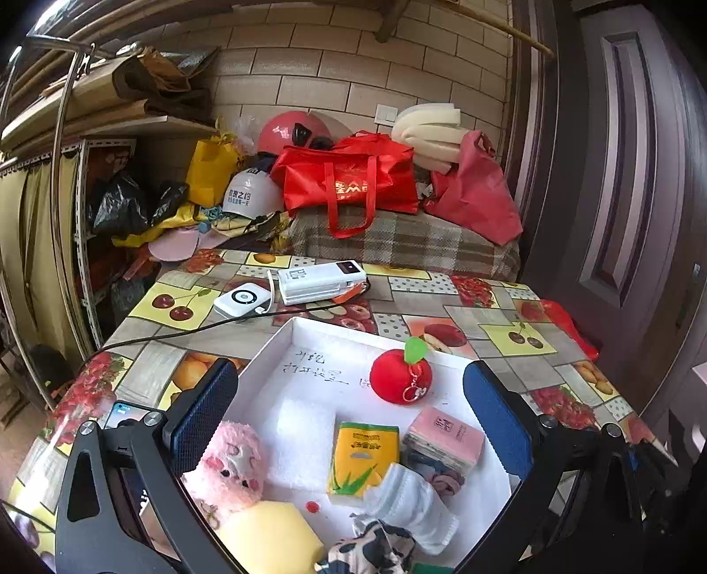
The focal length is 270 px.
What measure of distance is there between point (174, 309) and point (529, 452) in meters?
0.45

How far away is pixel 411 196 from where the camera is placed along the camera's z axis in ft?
2.55

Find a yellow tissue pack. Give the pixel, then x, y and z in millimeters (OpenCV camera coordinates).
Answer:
(360, 455), at (8, 133, 188)

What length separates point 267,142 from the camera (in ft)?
2.52

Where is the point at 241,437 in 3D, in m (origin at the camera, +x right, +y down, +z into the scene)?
(-0.082, 0.112, 0.172)

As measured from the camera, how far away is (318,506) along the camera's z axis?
0.542 feet

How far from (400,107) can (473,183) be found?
1.605 ft

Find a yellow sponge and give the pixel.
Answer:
(270,539)

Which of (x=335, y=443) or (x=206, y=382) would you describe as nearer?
(x=206, y=382)

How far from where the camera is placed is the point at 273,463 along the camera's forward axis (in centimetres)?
19.0

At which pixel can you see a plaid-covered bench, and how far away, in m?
(398, 243), 0.789 m

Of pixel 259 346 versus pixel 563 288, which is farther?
pixel 563 288

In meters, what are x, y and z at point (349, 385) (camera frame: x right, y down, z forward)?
(-0.001, 0.113, 0.304)

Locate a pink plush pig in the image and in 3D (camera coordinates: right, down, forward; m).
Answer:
(230, 464), at (-0.083, 0.122, 0.147)

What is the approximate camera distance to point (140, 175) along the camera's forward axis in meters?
0.73

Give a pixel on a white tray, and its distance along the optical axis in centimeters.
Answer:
(270,353), 29.3 centimeters

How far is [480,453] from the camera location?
21.6cm

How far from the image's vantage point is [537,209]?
74.9cm

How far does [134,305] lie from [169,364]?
2.303 feet

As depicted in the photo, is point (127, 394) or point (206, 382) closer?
point (206, 382)

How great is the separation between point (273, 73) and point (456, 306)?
3.577ft

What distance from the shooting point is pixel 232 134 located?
759 millimetres

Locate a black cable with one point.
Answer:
[177, 334]
